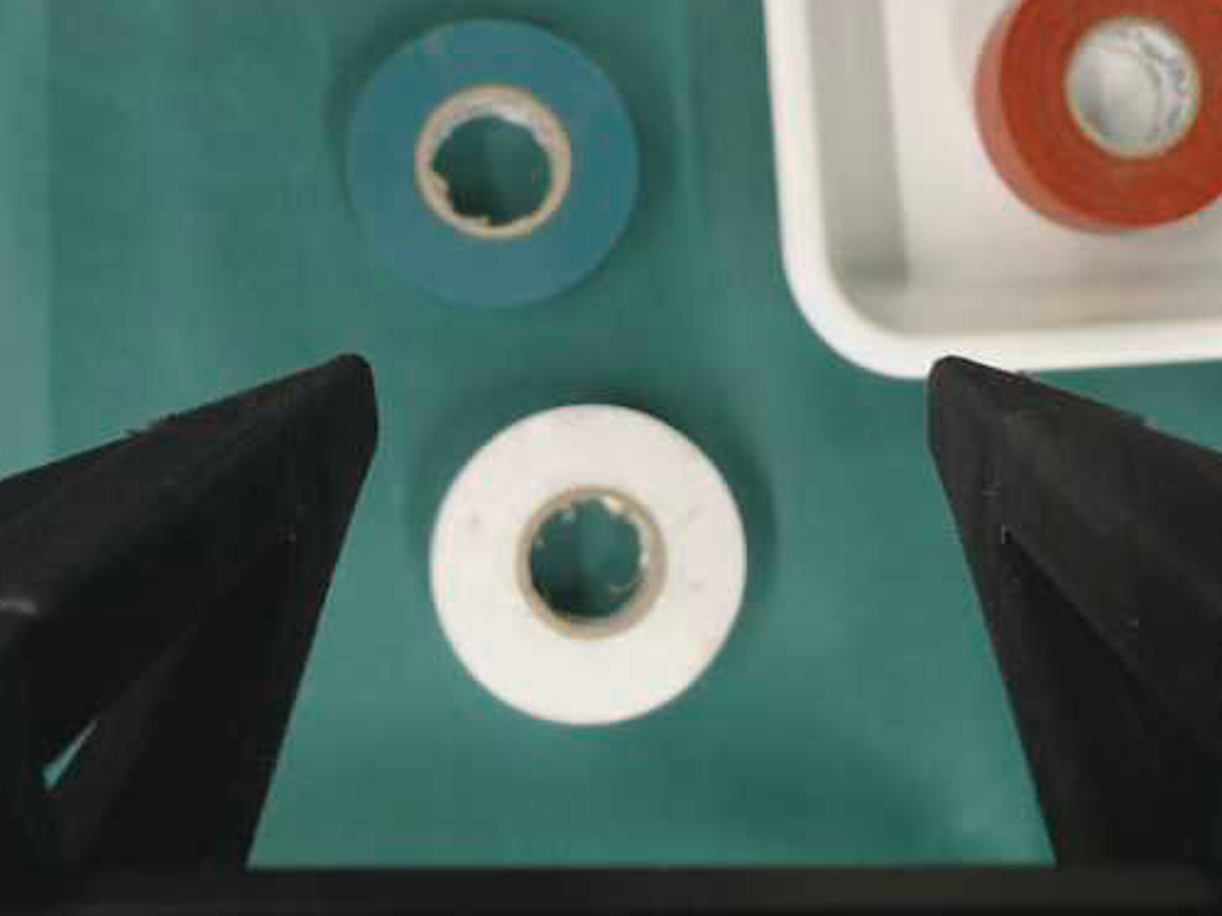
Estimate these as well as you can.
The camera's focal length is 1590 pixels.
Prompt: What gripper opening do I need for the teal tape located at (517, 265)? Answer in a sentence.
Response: From the image, the width of the teal tape located at (517, 265) is estimated at 2.7 inches.

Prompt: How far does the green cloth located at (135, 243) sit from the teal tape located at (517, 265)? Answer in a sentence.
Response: Measured in 3D, the distance from the teal tape located at (517, 265) to the green cloth located at (135, 243) is 3.6 inches.

